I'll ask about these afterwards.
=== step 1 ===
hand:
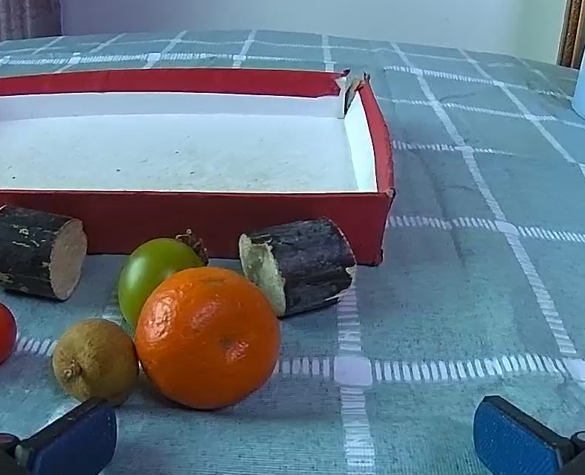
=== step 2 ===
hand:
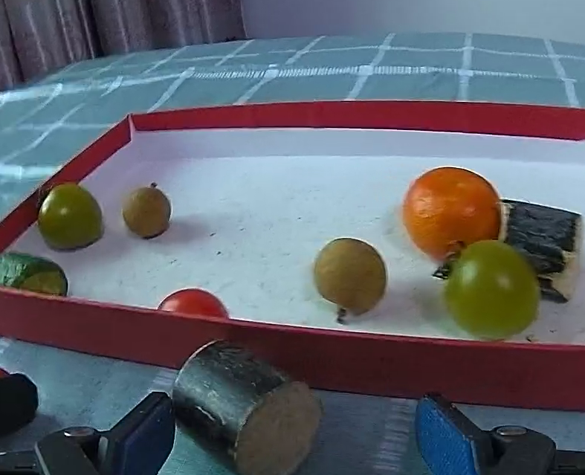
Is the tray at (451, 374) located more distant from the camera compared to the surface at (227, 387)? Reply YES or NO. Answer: YES
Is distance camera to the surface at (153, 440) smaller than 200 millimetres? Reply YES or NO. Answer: YES
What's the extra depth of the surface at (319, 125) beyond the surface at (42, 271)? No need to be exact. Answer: 110 millimetres
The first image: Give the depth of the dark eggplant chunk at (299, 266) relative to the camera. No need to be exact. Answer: 200 millimetres
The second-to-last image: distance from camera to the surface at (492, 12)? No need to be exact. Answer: 1032 millimetres
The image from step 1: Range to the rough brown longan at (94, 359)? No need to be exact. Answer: 156 millimetres
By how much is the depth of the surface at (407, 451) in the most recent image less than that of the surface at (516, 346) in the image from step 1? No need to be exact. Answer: 41 millimetres
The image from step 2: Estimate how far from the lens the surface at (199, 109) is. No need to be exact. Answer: 357 millimetres
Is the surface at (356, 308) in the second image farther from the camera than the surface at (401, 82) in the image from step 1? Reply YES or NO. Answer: NO
